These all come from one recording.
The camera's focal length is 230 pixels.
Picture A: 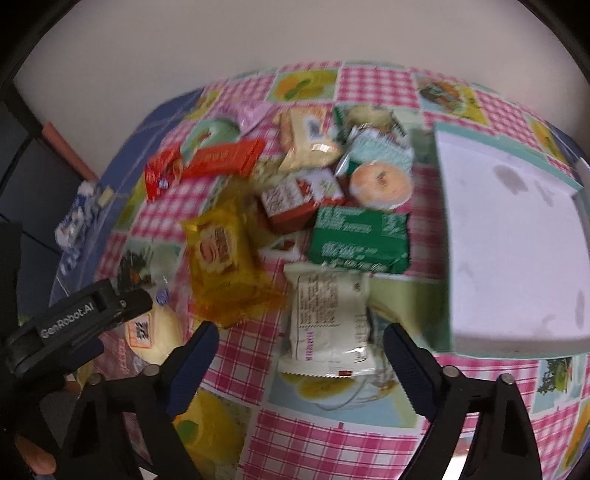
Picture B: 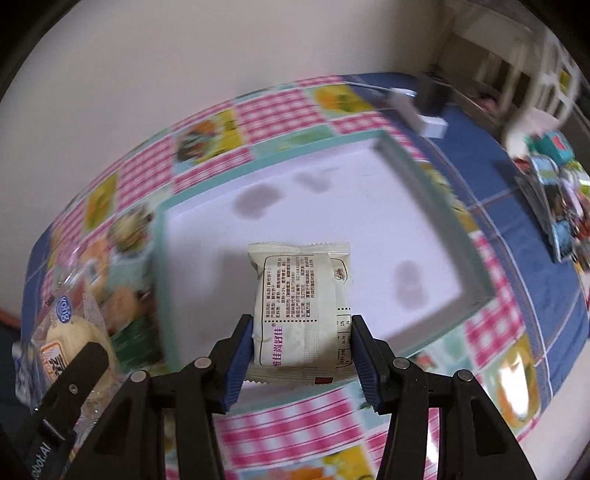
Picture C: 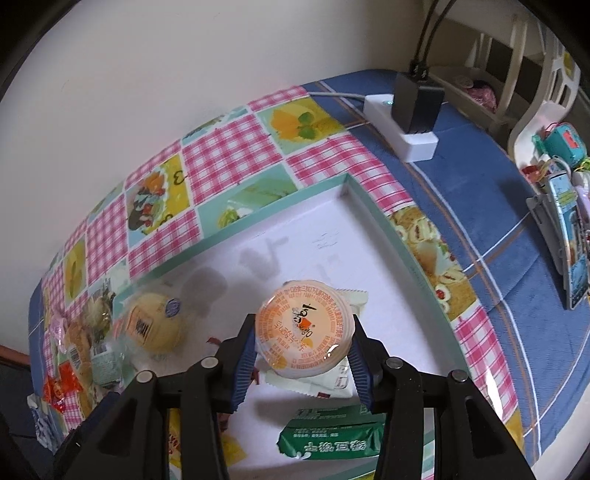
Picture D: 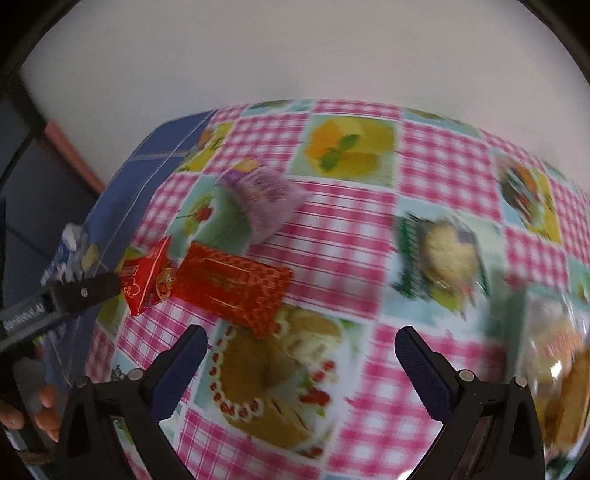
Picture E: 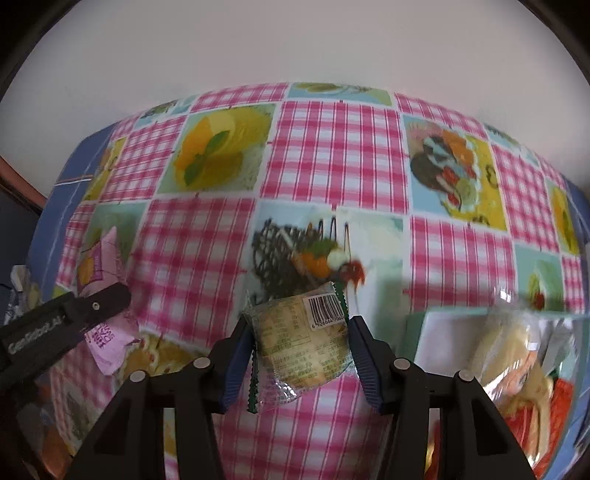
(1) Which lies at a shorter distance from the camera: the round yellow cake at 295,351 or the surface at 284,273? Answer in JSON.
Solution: {"value": "round yellow cake at 295,351"}
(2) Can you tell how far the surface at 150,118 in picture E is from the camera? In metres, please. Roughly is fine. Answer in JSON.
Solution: {"value_m": 0.23}
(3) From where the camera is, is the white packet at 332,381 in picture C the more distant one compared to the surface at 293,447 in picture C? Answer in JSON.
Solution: {"value": true}
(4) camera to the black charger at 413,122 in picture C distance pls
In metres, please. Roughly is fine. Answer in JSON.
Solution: {"value_m": 0.18}
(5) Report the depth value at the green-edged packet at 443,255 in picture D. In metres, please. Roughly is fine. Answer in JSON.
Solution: {"value_m": 0.14}
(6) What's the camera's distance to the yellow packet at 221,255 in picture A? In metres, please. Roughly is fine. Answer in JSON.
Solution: {"value_m": 0.16}
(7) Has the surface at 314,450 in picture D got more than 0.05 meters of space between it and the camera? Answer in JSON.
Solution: {"value": true}
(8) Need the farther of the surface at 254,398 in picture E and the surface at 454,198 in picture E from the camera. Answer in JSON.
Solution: {"value": "surface at 454,198 in picture E"}
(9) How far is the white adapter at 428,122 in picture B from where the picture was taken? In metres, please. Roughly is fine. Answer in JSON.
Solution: {"value_m": 0.24}
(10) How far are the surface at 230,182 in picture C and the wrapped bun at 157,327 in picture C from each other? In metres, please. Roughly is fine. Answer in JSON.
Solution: {"value_m": 0.18}
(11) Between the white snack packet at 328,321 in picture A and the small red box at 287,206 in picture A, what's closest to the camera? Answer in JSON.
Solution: {"value": "white snack packet"}
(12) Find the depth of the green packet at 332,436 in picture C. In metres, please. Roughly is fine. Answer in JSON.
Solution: {"value_m": 0.11}
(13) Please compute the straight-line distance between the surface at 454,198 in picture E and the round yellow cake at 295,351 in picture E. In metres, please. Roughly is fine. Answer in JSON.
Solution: {"value_m": 0.18}
